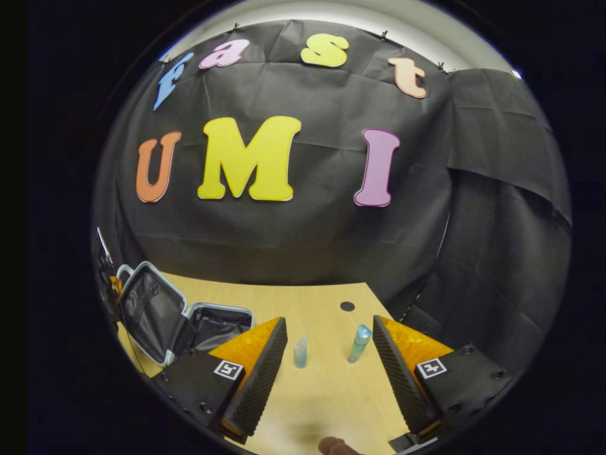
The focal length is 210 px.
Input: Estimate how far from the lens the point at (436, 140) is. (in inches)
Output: 25.2 inches.
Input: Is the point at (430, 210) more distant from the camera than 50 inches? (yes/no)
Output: No.
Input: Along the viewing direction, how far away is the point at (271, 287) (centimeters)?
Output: 75.6 centimeters.
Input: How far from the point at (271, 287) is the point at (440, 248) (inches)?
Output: 31.9 inches.
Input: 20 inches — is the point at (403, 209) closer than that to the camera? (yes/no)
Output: No.
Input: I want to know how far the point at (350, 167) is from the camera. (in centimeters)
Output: 62.1 centimeters.
